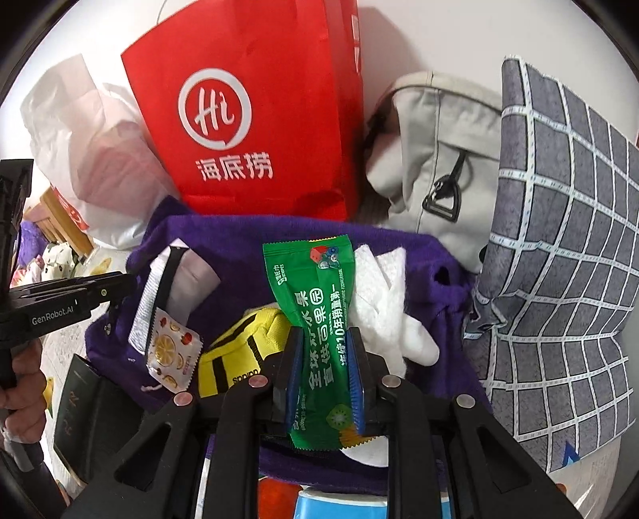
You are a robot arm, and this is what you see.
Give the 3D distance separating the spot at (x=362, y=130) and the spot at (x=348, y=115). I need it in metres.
Estimated: 0.055 m.

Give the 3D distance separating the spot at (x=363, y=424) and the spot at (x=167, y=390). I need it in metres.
Estimated: 0.191 m.

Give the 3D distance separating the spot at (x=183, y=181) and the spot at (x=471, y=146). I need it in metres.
Estimated: 0.311 m.

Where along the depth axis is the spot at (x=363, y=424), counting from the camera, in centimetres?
Looks like 6.5 cm.

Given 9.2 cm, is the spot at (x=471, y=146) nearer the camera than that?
No

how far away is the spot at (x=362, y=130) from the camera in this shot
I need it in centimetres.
I'd estimate 23.3 cm.

